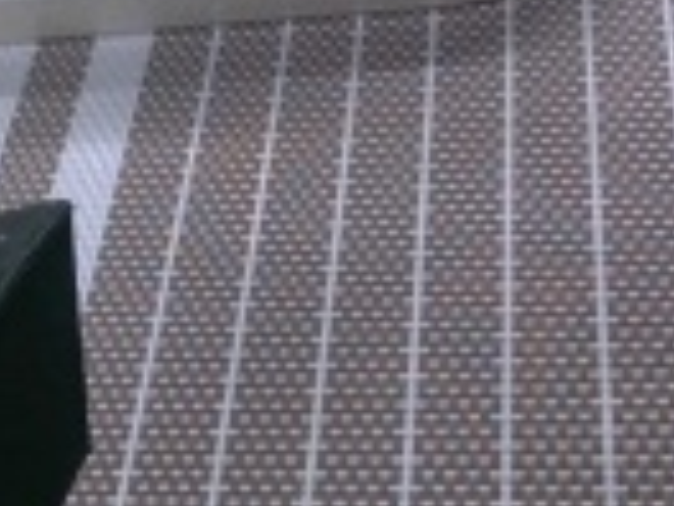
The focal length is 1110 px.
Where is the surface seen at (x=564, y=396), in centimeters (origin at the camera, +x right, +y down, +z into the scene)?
(3.0, 1.9, 14.6)

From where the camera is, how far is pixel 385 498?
0.143m

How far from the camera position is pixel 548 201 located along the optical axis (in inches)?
6.39

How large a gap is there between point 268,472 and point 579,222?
0.056m

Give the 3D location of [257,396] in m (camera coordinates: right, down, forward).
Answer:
(-0.011, 0.020, 0.155)

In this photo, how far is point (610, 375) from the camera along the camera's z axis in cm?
14.6

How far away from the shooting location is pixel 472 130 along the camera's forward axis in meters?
0.172

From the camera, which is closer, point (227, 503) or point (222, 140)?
point (227, 503)

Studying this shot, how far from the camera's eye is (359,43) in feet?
0.615

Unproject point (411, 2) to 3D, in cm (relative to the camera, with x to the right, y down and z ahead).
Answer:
(1.3, -4.2, 18.5)

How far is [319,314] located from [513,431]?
3.3cm

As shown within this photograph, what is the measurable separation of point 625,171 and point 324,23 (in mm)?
61

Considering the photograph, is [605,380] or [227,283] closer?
[605,380]

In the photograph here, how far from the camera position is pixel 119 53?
0.198m

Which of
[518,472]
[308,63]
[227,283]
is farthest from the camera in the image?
[308,63]

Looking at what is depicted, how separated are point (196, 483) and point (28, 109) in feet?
0.263

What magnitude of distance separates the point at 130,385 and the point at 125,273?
0.77 inches

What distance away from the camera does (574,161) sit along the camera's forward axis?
0.543 feet

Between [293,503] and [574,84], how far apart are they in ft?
0.256

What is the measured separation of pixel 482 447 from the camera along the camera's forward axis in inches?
5.68

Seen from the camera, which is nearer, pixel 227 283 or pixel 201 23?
pixel 227 283

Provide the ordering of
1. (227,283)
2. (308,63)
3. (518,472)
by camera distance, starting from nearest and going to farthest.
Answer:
(518,472), (227,283), (308,63)

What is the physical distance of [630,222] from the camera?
15.8 centimetres
